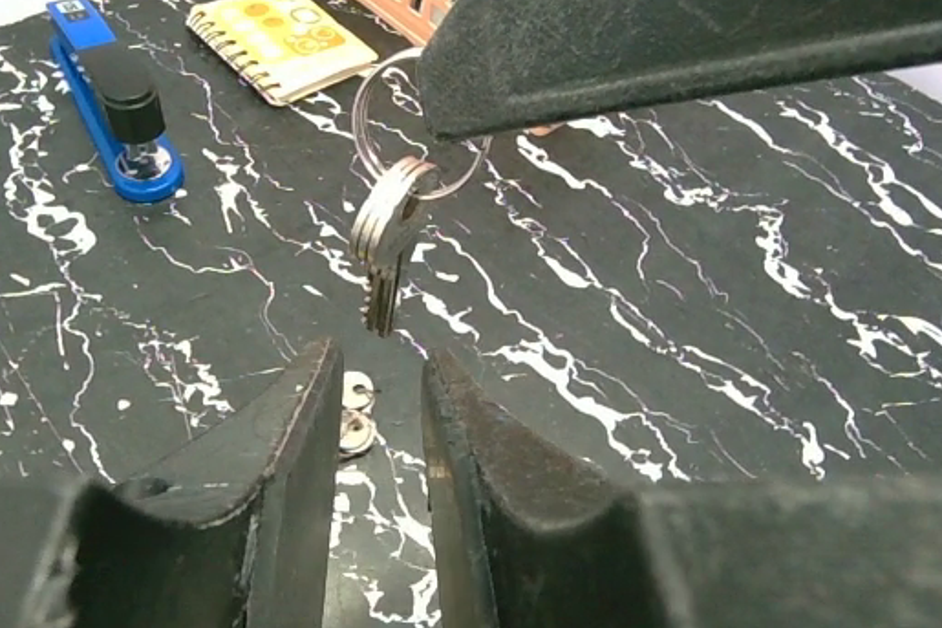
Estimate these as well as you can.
[request] Are my fingertips within 0.33 m of the blue stapler located at (114, 92)? Yes or no?
[reply] Yes
[request] Are my fingertips within 0.1 m of the thin silvery key located at (390, 220)? Yes or no?
[reply] Yes
[request] Are my fingertips within 0.2 m of the yellow notepad located at (273, 35)? Yes or no?
[reply] No
